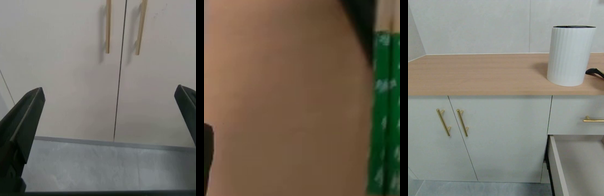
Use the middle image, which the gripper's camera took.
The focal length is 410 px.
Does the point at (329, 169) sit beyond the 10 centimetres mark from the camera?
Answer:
yes
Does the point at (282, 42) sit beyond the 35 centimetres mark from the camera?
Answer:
no
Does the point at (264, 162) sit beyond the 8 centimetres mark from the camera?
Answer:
yes
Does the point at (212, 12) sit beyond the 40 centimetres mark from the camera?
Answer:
no
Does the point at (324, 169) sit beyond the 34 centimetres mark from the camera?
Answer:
no
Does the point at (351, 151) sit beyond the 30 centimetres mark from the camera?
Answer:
no
